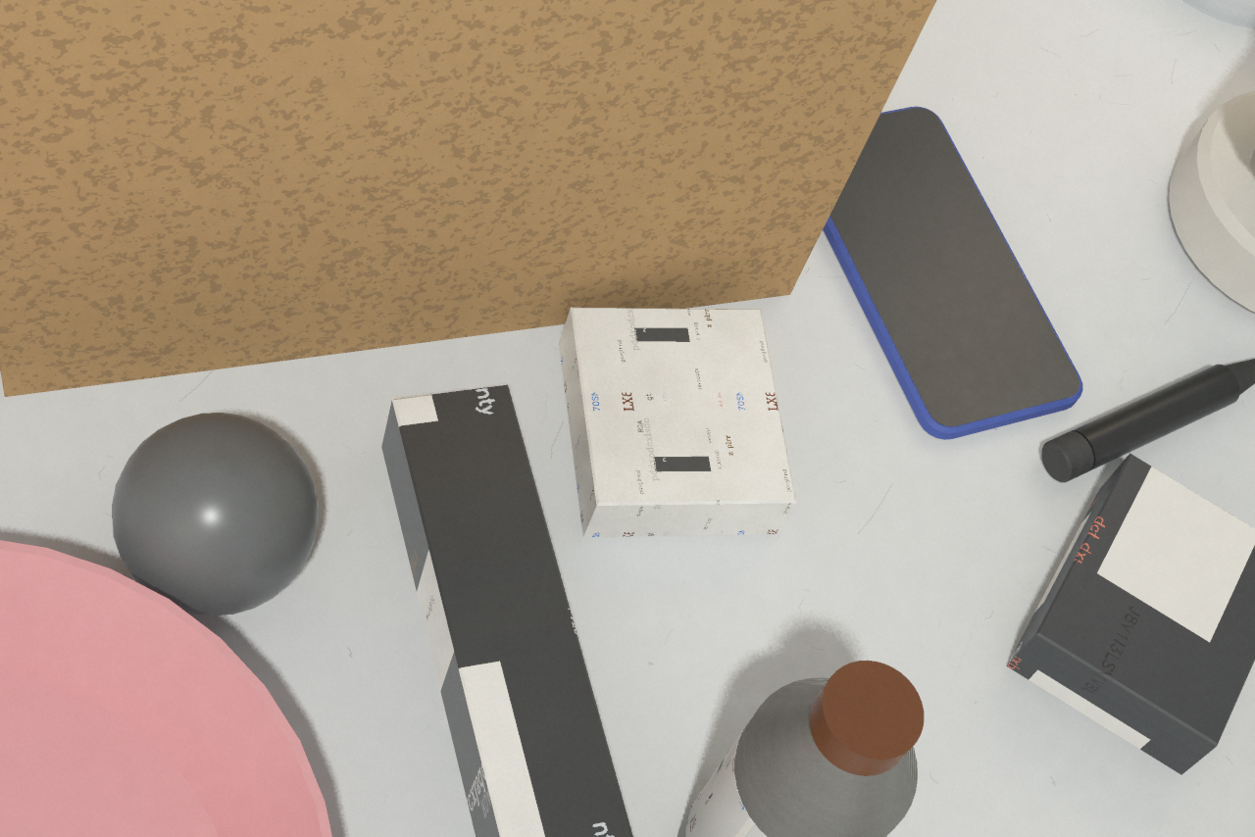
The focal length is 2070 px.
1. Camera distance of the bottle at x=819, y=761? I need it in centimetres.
59.1 centimetres
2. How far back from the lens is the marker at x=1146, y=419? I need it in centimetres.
80.0 centimetres
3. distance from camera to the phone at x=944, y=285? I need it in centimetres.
82.4 centimetres
